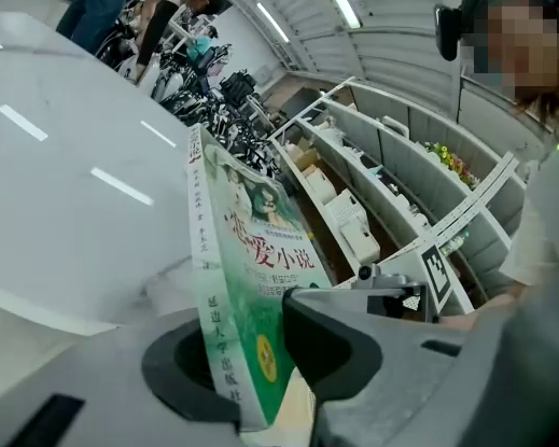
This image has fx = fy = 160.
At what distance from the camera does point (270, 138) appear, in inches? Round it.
Roughly 79in from the viewpoint.
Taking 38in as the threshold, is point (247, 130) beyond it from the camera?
Yes.
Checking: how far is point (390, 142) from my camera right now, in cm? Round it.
Looks like 124cm.
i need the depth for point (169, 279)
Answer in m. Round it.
Estimated at 0.15m.
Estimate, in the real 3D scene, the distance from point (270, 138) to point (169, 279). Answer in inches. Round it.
About 87in.
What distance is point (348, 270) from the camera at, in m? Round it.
It's about 1.52m away.
